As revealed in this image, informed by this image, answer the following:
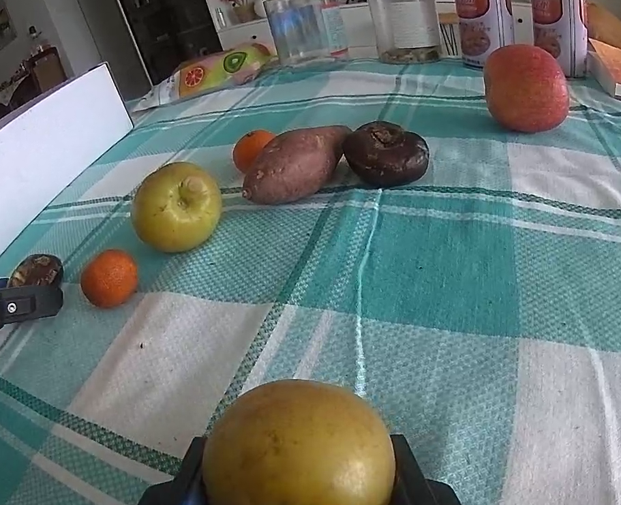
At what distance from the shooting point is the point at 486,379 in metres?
0.128

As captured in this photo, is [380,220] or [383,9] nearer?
[380,220]

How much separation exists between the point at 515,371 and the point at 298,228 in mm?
129

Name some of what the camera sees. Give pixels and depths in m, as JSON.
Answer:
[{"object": "yellow-brown pear", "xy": [298, 471], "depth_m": 0.076}]

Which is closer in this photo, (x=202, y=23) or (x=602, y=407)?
(x=602, y=407)

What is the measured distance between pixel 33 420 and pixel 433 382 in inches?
6.96

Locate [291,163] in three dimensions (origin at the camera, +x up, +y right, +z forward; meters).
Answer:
(0.048, -0.010, 0.220)

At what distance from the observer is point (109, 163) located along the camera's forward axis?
0.410 m

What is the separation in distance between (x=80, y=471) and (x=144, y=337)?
2.72 inches

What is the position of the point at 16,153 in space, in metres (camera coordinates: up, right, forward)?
(0.112, -0.277, 0.327)

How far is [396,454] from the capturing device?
0.305ft

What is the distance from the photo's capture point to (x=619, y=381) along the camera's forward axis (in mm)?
114

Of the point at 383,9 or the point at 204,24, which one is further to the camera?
the point at 204,24

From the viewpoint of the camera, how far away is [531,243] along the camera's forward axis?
7.03 inches

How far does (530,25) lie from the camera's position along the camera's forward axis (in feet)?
1.291

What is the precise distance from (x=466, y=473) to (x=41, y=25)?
195.75 inches

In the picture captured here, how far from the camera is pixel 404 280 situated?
0.575 feet

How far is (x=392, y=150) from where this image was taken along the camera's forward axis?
0.226m
